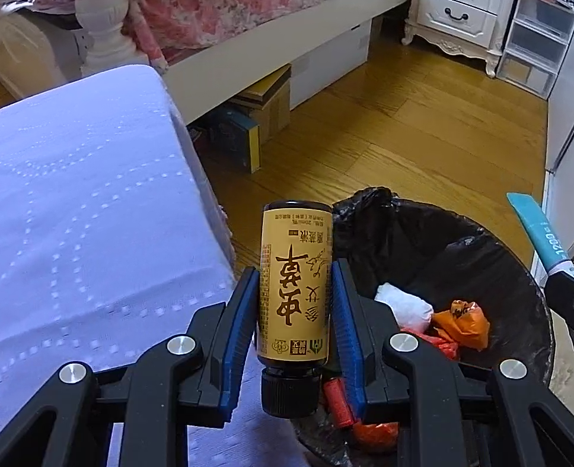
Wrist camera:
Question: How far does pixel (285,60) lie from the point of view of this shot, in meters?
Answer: The depth is 1.008 meters.

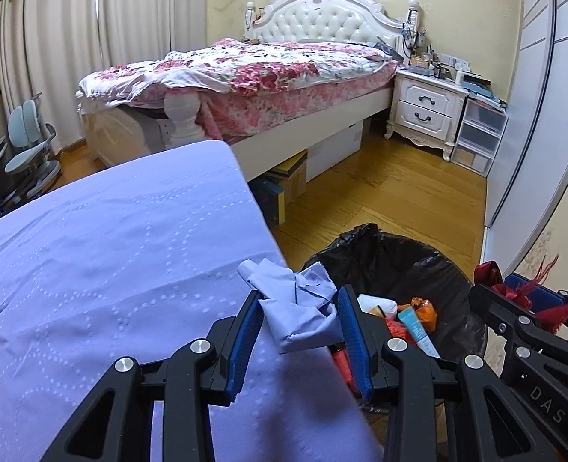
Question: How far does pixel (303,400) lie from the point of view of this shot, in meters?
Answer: The depth is 0.120 meters.

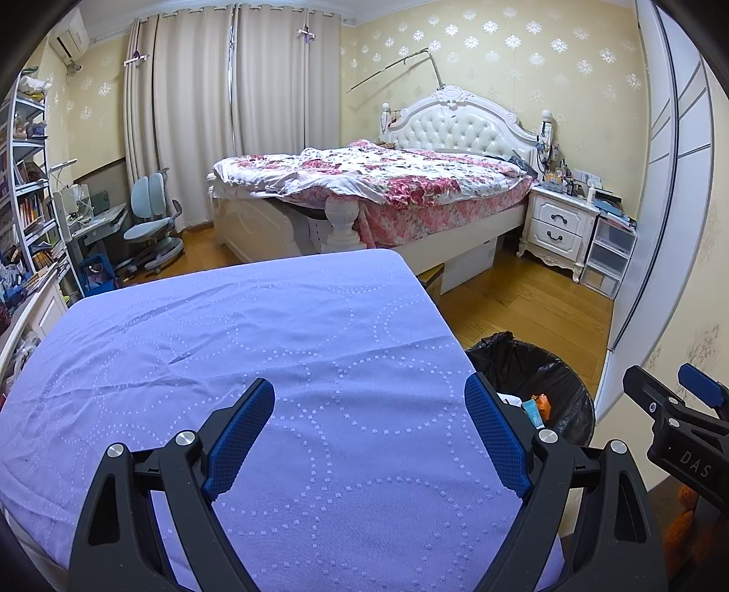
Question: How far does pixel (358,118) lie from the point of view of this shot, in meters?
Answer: The depth is 3.036 meters.

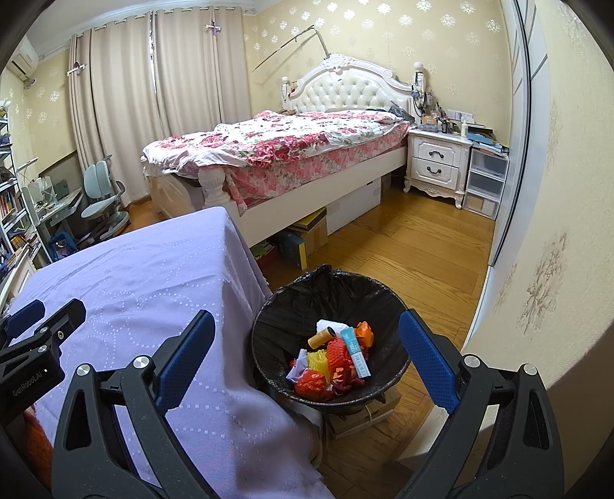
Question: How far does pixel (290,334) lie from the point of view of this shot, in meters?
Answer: The depth is 0.432 meters.

